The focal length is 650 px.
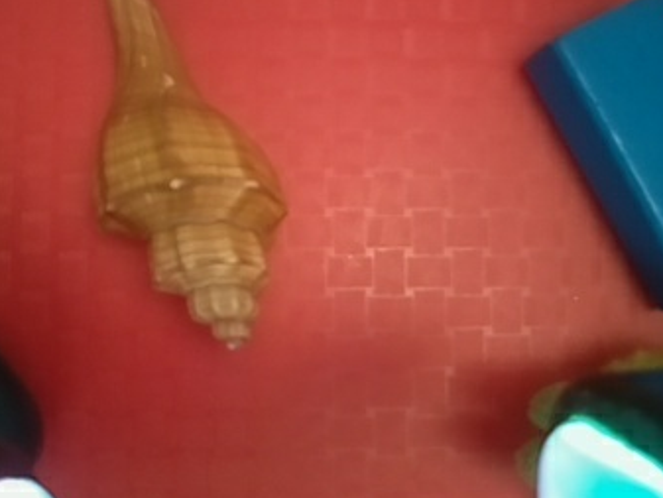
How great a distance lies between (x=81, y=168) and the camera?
134mm

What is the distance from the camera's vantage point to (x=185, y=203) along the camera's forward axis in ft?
0.361

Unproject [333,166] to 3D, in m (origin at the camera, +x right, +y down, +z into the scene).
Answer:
(0.000, -0.017, 0.137)

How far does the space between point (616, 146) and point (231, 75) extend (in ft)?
0.262

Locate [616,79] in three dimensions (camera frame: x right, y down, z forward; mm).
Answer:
(57, -34, 129)

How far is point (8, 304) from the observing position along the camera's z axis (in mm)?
131

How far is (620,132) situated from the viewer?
129 mm

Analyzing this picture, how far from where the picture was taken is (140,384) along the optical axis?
13.2 centimetres

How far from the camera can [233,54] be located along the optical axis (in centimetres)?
13.7

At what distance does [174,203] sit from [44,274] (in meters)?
0.041

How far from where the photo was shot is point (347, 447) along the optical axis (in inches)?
5.29

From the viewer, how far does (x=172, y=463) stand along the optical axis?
5.17 inches

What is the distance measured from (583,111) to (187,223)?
81mm

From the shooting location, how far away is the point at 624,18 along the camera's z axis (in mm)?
130

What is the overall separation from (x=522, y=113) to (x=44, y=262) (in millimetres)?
106

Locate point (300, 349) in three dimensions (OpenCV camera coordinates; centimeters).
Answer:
(-0.6, 2.1, 13.5)

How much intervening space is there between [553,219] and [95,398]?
104 millimetres

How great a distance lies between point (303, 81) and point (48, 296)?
0.070 m
